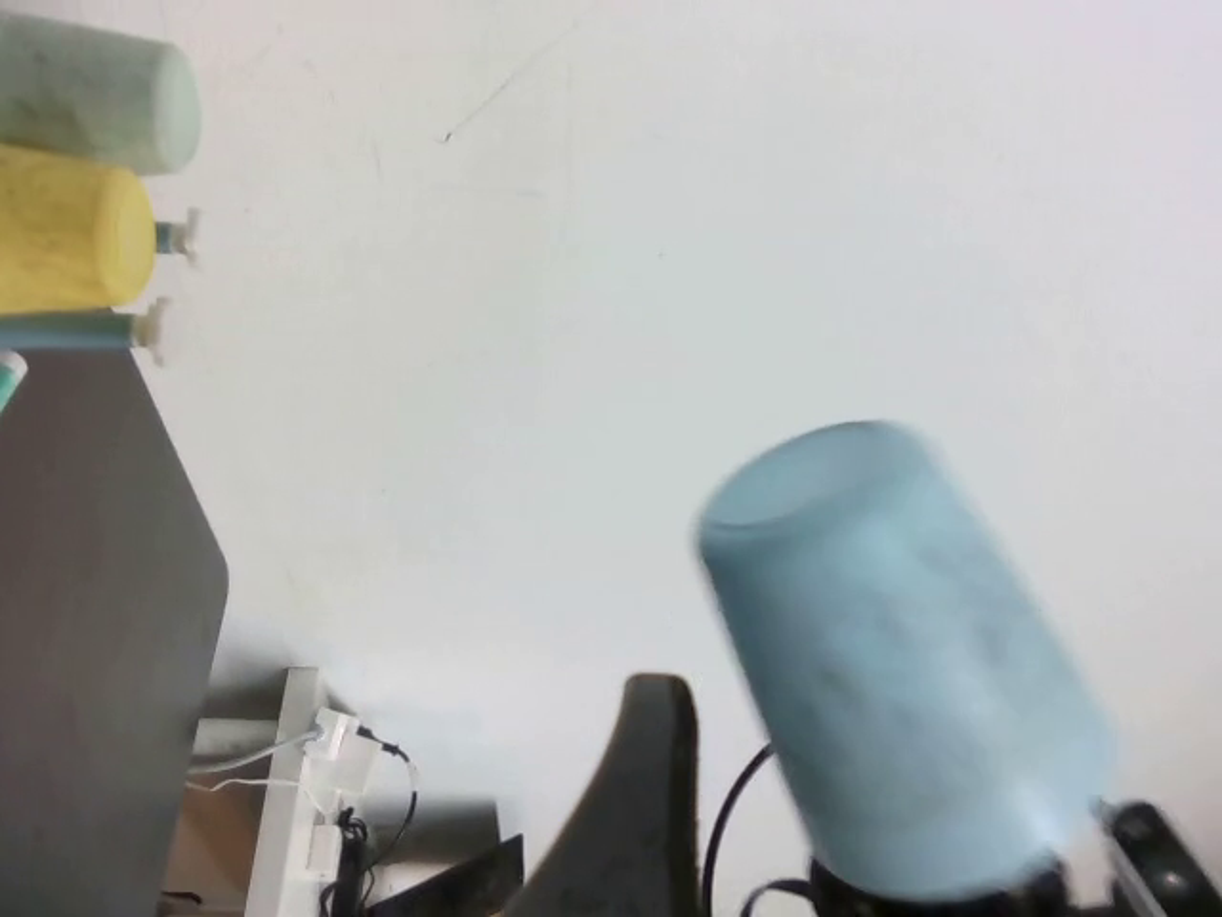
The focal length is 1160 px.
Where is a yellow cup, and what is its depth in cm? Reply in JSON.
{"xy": [79, 230], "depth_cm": 48.3}
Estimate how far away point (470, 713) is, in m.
1.294
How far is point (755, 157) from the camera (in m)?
0.691
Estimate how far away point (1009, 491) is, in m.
0.955
